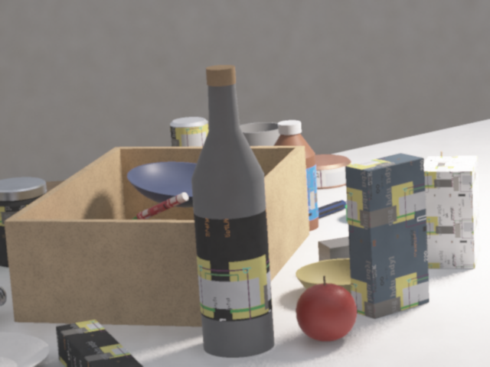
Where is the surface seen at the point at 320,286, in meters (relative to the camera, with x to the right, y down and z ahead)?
(0.080, 0.109, 1.769)

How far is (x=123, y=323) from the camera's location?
187.6 centimetres

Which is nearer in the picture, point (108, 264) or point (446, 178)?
point (108, 264)

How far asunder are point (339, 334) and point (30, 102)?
3751mm

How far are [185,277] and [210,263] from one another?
4.70 inches

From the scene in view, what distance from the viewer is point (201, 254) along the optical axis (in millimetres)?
1737

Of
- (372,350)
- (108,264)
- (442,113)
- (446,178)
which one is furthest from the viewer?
(442,113)

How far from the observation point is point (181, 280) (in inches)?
72.63

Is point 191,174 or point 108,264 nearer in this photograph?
point 108,264

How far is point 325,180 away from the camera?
2430 mm

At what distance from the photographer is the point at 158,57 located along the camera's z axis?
17.607 ft

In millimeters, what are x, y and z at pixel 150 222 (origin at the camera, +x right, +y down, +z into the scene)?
(-104, 42, 1838)

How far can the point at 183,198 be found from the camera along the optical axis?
1.980m

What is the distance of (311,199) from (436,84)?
3.241m

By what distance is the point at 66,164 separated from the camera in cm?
544.8

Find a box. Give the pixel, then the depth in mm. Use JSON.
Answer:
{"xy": [387, 234], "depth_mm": 1831}

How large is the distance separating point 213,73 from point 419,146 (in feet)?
3.369

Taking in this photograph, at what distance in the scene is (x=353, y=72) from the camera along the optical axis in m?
5.377
